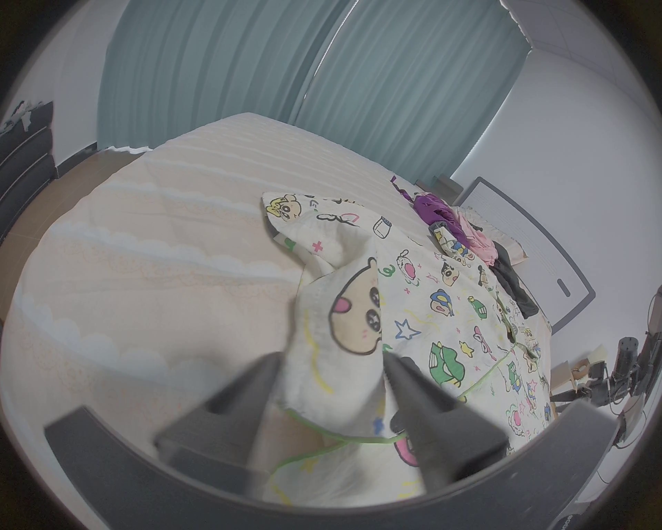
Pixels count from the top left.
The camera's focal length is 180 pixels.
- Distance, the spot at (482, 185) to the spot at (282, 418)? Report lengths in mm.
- About 2174 mm.
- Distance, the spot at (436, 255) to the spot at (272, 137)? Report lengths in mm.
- About 527 mm.
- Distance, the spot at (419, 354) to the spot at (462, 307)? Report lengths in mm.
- About 144 mm.
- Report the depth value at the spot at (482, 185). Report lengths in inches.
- 53.0 in.
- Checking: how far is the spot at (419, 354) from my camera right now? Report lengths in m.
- Estimated at 0.126 m.
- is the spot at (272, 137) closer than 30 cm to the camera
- No.
